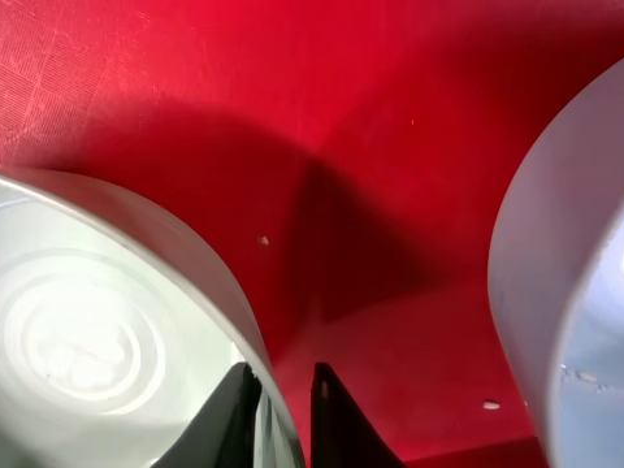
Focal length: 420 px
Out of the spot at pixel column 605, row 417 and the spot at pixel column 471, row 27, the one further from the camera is the spot at pixel column 605, row 417.
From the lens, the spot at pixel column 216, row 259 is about 4.1 inches away.
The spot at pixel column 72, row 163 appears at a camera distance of 3.8 inches.
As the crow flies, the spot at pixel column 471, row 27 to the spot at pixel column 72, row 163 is 3.7 inches.
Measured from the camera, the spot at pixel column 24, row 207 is 4.0 inches away.
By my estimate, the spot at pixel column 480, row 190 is 4.1 inches from the camera.
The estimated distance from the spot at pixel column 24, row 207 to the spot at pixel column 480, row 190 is 4.4 inches.
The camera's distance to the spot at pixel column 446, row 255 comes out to 4.3 inches.
